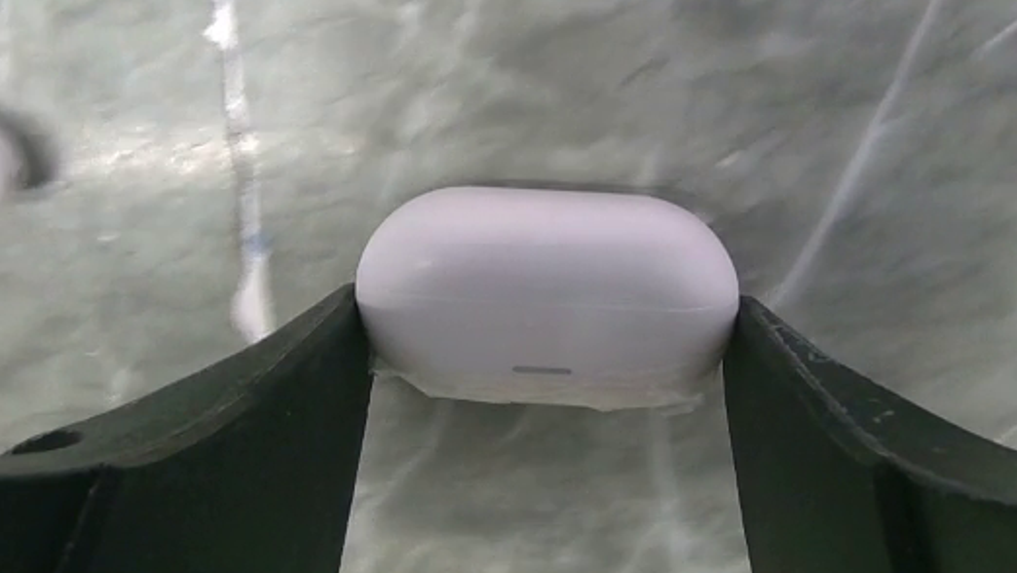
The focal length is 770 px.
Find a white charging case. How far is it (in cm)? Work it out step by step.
Position in the image: (503, 295)
Edges: (356, 284), (737, 309)
Size in the image = √((737 - 356)² + (309 - 284)²) = 382 px
True size ≈ 6.5 cm
Distance from the camera = focal length × true size / size in the image = 770 × 6.5 / 382 = 13.1 cm
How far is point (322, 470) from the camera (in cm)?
11.3
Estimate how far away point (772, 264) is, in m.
0.15
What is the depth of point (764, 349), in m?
0.11
